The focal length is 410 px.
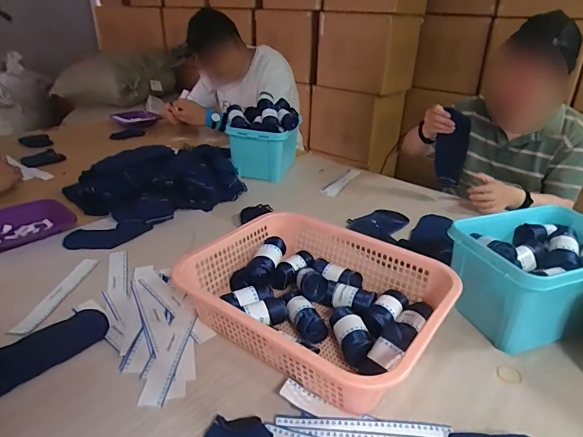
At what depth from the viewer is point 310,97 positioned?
109.12 inches

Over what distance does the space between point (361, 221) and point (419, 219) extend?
0.571 feet

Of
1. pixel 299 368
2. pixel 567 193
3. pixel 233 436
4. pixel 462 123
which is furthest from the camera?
pixel 567 193

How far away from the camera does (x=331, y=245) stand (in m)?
0.784

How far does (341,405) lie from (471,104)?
123.6cm

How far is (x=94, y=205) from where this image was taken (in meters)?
1.073

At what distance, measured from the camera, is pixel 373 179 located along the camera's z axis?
1368 mm

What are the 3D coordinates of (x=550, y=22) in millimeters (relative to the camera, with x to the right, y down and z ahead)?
(732, -554, 1131)

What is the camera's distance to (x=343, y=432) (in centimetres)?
50.1

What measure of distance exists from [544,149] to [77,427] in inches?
55.28

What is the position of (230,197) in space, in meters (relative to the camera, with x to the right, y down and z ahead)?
(-0.173, -0.060, 1.183)

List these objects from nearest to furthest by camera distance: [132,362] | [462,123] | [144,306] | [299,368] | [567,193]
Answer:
[299,368], [132,362], [144,306], [462,123], [567,193]

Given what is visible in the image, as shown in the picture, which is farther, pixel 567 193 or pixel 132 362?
pixel 567 193

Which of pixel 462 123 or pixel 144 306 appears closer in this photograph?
pixel 144 306

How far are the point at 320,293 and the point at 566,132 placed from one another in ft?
3.478

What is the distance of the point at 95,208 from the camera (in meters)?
1.075

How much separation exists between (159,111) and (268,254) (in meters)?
1.677

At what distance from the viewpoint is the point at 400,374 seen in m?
0.463

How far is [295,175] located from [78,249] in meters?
0.709

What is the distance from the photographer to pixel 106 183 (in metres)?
1.085

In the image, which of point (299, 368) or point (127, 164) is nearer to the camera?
point (299, 368)

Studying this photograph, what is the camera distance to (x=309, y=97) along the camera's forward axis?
109.23 inches

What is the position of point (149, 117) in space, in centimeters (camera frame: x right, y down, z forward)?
(-63.5, -45.3, 185.8)
